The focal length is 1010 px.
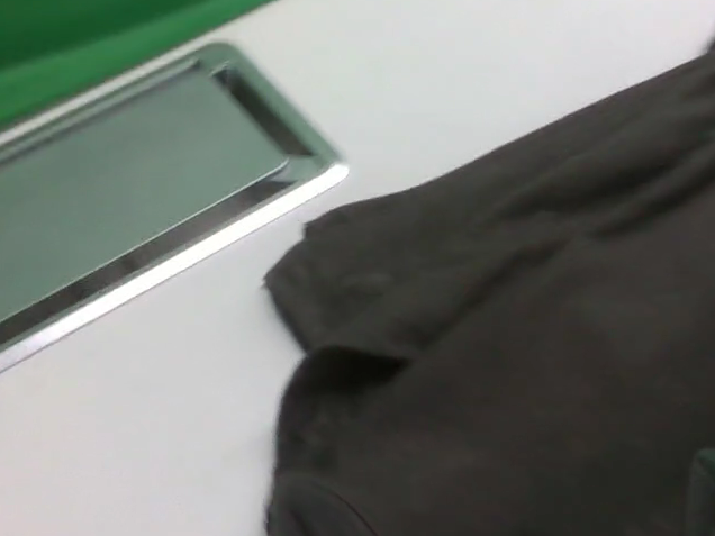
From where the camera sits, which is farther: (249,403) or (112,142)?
(112,142)

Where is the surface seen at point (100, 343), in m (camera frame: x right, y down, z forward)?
(-0.104, 0.031, 0.415)

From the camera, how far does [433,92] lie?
0.487 meters

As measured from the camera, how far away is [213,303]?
0.421 meters

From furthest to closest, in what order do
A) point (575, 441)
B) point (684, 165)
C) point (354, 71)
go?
point (354, 71), point (684, 165), point (575, 441)

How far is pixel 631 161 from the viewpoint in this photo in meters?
0.427

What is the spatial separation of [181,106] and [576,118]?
0.615ft

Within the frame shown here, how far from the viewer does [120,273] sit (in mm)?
434

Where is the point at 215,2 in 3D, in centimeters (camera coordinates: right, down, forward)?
(-7.2, -13.6, 52.2)

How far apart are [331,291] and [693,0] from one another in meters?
0.250

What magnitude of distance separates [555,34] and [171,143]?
0.644ft

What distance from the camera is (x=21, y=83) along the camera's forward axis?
1.596 feet

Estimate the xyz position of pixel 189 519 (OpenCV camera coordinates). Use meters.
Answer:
(-0.060, 0.090, 0.363)

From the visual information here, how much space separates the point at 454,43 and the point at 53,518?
291mm

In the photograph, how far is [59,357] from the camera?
41.2 centimetres

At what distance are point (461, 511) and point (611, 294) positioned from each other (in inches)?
4.35

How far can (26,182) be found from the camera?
47.1 cm

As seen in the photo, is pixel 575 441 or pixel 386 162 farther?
pixel 386 162

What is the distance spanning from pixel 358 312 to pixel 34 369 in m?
0.131

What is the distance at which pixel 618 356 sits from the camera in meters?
0.384

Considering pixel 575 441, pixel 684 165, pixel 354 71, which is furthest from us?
pixel 354 71

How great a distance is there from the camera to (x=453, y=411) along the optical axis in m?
0.367

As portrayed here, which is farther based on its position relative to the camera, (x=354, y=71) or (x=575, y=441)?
(x=354, y=71)
